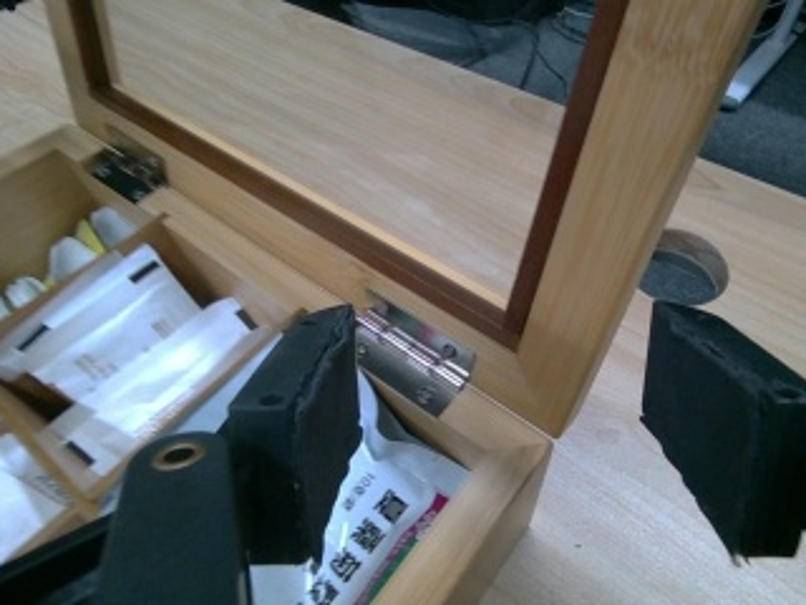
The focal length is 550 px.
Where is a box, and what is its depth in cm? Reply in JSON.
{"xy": [290, 220], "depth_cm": 16.5}
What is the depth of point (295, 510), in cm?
6.9
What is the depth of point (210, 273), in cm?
18.7
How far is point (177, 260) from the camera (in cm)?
19.3
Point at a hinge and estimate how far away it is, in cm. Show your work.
Pixel: (411, 356)
Opposite edges: (390, 384), (426, 327)
Size in pixels = √((426 - 390)² + (384 - 327)²) = 67 px
Real size ≈ 1.9 cm
Distance = focal length · real size / size in pixels = 550 · 1.9 / 67 = 15.6 cm
